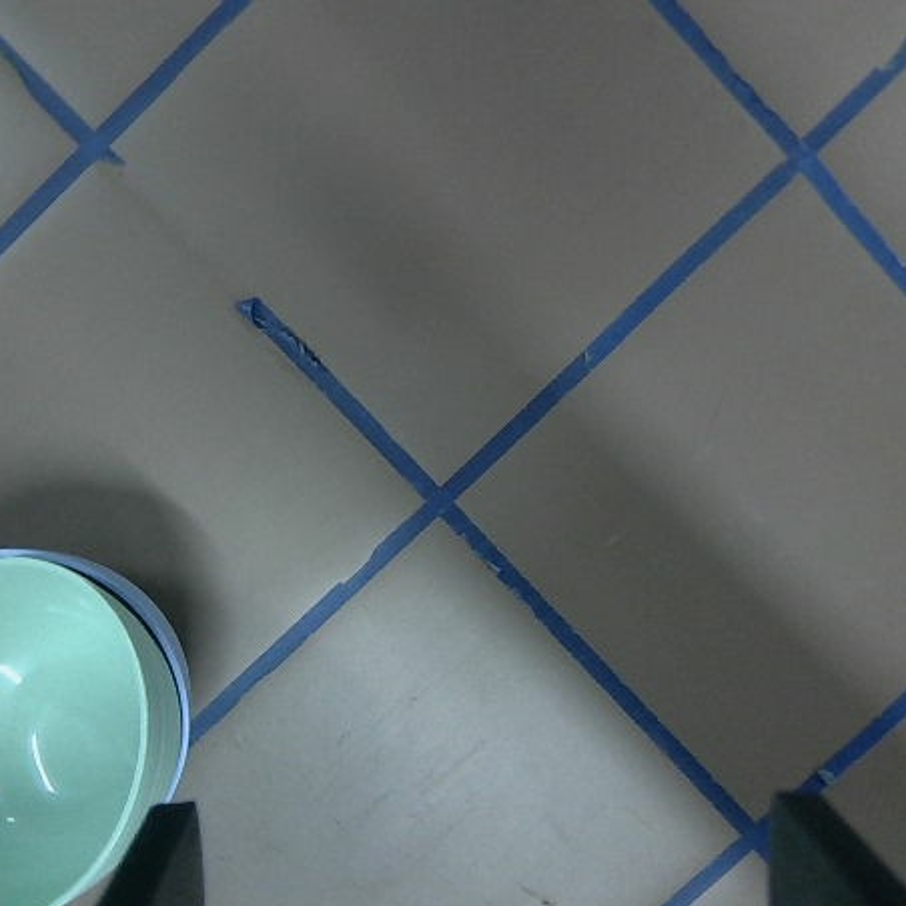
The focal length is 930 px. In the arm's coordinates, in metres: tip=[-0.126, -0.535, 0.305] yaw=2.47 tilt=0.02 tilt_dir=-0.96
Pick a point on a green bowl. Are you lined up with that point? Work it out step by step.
Green bowl: pixel (15, 730)
Spot straight below the gripper: (446, 539)
Gap right in the image ~ -0.212 m
Gap up in the image ~ -0.090 m
Image right, in the arm's axes = (cos(yaw), sin(yaw)) = (cos(2.47), sin(2.47)) = (-0.783, 0.622)
Image up, in the arm's axes = (-sin(yaw), cos(yaw)) = (-0.622, -0.783)
Move = gap right * image right + gap up * image up = -0.212 * (-0.783, 0.622) + (-0.090) * (-0.622, -0.783) = (0.222, -0.061) m
New position = tip + move = (-0.126, -0.535) + (0.222, -0.061) = (0.096, -0.596) m
Distance to move = sqrt(0.222**2 + (-0.061)**2) = 0.230 m
Lined up (within 0.02 m)? 0.230 >= 0.02, so no
